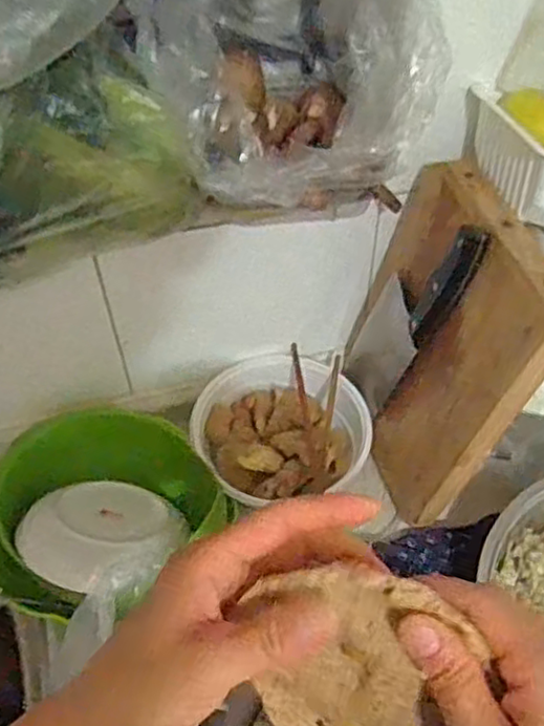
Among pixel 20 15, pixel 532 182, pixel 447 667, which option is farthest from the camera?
pixel 532 182

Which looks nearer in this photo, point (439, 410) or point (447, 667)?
point (447, 667)

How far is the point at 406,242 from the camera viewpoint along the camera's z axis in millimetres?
646

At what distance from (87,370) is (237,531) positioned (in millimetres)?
479

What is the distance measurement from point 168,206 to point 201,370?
248mm

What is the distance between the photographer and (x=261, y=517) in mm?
271

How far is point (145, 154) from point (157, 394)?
0.299m

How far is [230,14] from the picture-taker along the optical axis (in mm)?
593

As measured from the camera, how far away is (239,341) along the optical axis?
0.759 meters

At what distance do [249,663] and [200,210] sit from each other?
396 mm

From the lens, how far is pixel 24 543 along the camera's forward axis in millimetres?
590

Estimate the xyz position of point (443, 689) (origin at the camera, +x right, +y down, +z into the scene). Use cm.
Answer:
(6.0, 11.4, 24.1)

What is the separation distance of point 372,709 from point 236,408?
0.485 m

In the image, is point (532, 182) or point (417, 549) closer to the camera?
point (532, 182)

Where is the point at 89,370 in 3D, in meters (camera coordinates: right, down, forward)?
(-0.179, 0.009, 0.716)

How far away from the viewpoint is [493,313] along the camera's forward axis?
0.527m

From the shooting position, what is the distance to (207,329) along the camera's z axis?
742mm

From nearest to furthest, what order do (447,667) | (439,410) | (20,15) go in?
(447,667)
(20,15)
(439,410)

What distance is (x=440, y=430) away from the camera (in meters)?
0.605

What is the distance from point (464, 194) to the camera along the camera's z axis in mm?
548

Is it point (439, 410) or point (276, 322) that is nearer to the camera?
point (439, 410)

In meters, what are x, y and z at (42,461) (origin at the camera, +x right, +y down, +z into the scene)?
(-0.207, 0.090, 0.655)

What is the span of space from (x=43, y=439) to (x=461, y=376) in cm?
37.5
